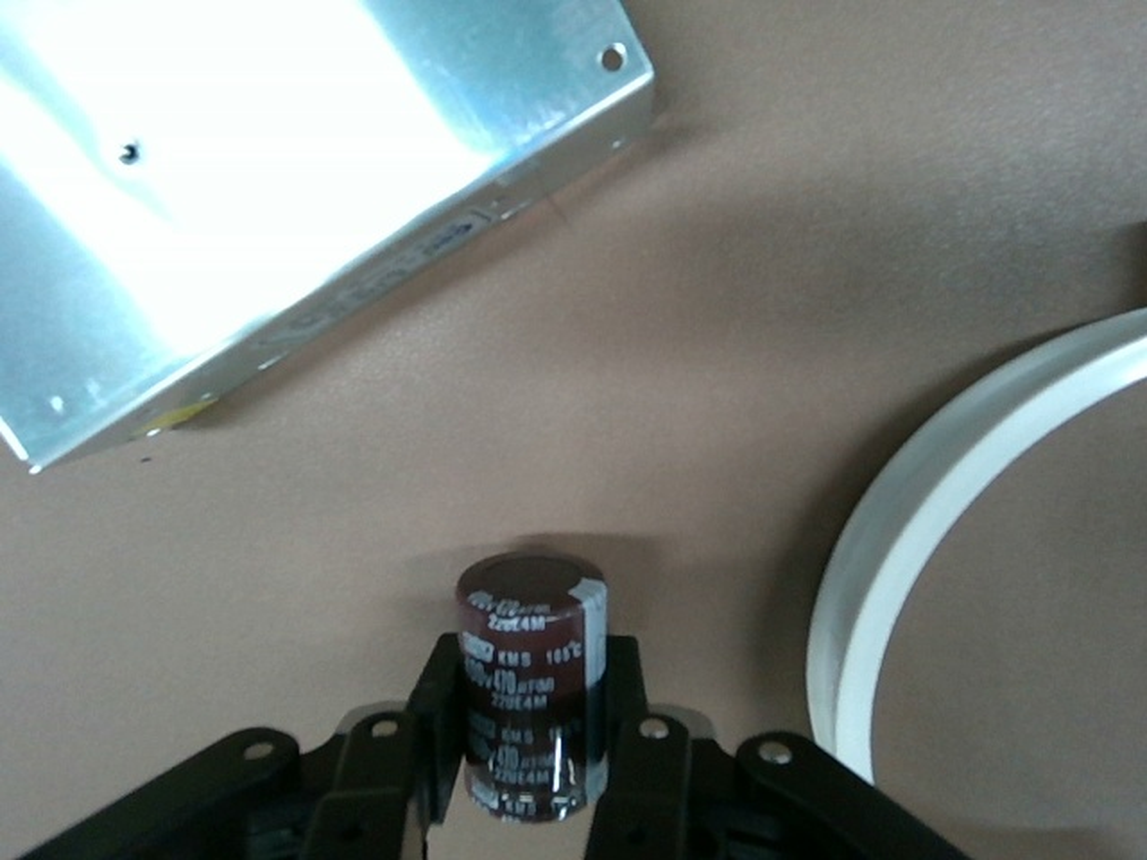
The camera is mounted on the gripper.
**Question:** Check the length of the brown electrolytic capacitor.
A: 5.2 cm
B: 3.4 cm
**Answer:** A

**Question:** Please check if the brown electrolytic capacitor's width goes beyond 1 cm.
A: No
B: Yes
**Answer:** B

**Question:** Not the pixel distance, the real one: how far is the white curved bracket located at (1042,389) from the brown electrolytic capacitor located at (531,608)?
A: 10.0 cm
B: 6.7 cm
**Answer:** A

